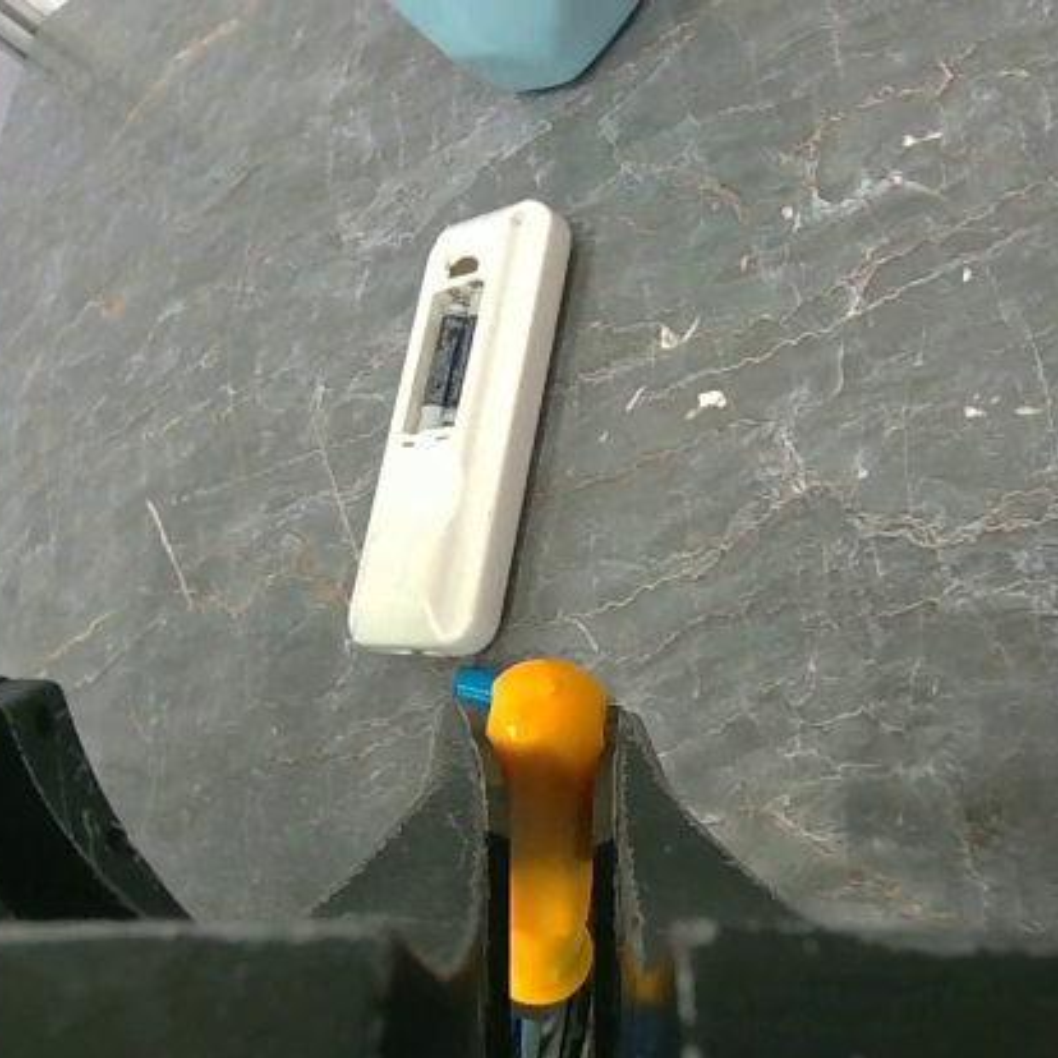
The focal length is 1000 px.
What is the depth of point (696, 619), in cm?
23.0
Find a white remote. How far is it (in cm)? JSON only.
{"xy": [435, 563], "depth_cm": 25.9}
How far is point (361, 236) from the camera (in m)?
0.361
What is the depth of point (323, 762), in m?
0.293
